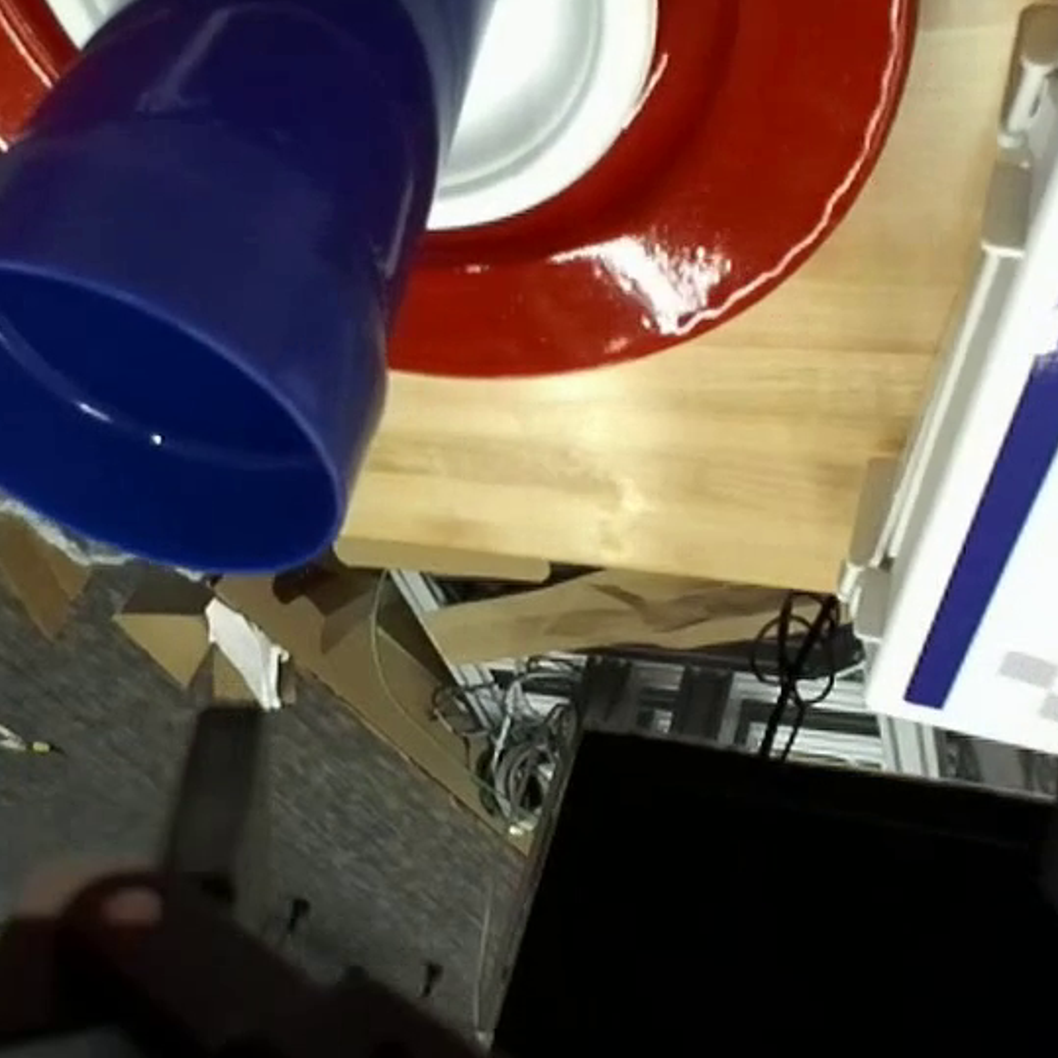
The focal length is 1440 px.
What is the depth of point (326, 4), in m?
0.262
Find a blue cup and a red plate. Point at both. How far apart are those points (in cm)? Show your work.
Blue cup: pixel (116, 421), depth ≈ 29.6 cm
Red plate: pixel (570, 287), depth ≈ 38.0 cm
Offset across the image ≈ 11.3 cm
Depth offset = 38.0 - 29.6 = 8.4 cm
Straight-line distance = sqrt(offset across the image^2 + depth offset^2) = sqrt(11.3^2 + 8.4^2) = 14.1 cm
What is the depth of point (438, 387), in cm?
47.4
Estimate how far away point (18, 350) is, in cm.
28.6
